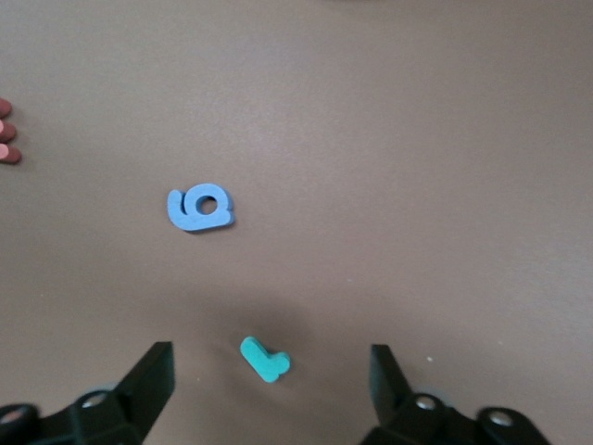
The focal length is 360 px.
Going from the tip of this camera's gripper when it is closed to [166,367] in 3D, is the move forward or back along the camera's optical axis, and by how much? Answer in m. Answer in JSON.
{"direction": "back", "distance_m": 0.021}

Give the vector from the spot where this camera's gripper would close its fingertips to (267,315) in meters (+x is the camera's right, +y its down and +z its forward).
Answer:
(-0.006, -0.010, 0.032)

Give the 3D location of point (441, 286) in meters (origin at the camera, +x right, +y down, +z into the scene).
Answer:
(0.077, 0.034, 0.193)

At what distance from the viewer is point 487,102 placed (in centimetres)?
19.6

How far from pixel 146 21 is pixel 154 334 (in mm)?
177

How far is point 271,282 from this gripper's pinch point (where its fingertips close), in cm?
4.3

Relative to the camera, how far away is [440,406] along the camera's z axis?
104mm

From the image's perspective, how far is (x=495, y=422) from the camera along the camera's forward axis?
96 mm

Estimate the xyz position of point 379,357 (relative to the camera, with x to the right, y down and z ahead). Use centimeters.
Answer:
(3.0, 5.0, 13.4)

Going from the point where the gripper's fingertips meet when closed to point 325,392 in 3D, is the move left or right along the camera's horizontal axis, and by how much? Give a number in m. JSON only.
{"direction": "right", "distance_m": 0.025}

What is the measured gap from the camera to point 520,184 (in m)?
0.194

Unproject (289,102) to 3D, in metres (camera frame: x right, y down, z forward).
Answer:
(-0.005, -0.068, 0.200)

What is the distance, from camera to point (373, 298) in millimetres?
194

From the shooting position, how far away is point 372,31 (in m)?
0.200

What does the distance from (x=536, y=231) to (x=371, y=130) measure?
10.5cm

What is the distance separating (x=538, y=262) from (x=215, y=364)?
0.184 meters

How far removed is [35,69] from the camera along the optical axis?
0.205 m

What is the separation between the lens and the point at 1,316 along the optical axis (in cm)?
20.0

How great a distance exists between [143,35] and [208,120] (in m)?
0.063

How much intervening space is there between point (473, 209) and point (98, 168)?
21.0cm

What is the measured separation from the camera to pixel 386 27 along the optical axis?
200 mm

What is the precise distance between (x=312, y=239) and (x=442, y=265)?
7.2 centimetres
